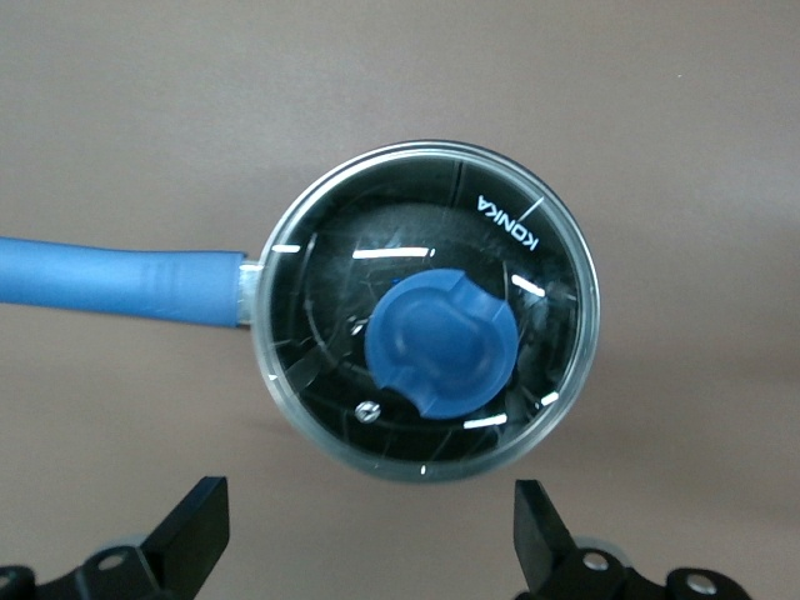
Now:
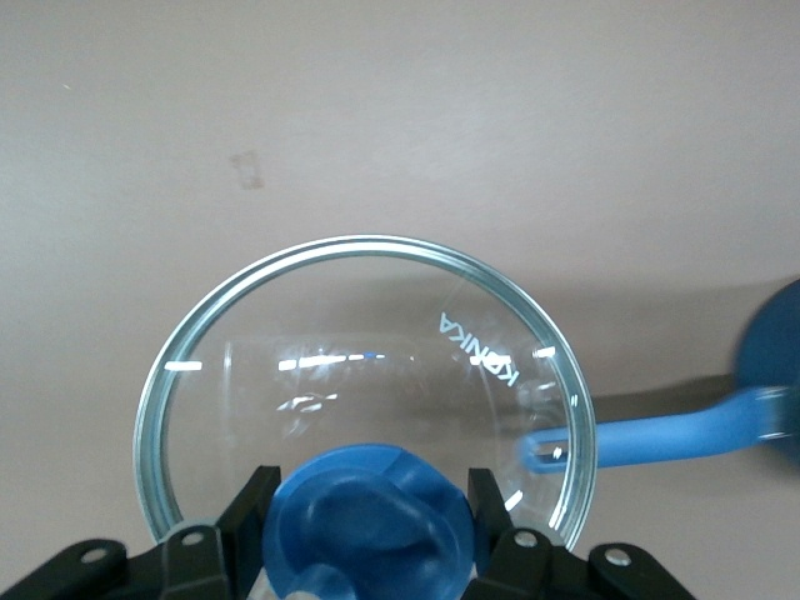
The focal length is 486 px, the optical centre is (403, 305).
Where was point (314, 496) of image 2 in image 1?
moved
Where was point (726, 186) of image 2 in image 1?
[319, 48]
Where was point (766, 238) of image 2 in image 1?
[355, 123]
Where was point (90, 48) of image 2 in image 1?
out of view
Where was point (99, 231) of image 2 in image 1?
out of view
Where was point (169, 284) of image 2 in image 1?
out of view
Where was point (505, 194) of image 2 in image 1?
out of view
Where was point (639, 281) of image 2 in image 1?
[204, 138]
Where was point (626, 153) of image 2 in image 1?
out of view
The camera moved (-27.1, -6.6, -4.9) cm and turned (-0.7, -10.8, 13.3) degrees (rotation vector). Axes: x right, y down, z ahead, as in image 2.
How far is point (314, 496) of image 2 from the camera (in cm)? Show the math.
In image 1: it moved, so can't triangulate
Estimated depth ≈ 13.5 cm
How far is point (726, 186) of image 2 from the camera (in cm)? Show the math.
In image 1: (319, 48)
Lens distortion: small
Corrected for the turn = (319, 48) rotated by (0.7, 10.8, -13.3) degrees = (354, 62)
Parallax in x = 354 - 726 = -372 px
Pixels from centre = 354 - 403 = -49 px
Depth = (focal length × move right - pixels from centre × move ahead) / parallax = (486 × (-27.1) - (-49) × (-4.9)) / (-372) = (-13170.6 - 240.1) / (-372) = -13410.7 / (-372) = 36.1 cm
